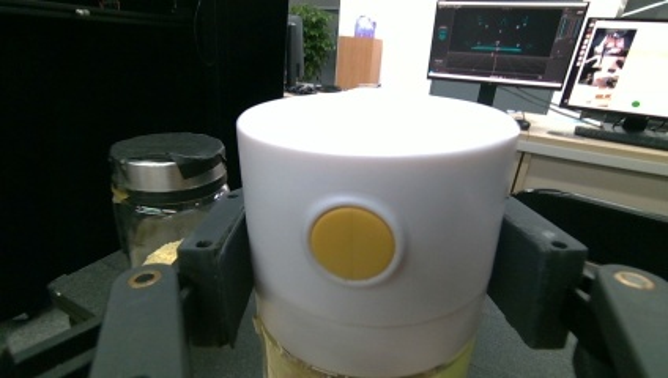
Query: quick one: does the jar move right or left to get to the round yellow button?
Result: right
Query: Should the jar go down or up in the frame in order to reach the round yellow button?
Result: down
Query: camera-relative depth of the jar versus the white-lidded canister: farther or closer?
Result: farther
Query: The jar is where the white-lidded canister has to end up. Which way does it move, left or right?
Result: left
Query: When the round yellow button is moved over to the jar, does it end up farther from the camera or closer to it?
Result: farther
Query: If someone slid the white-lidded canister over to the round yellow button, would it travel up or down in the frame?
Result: down
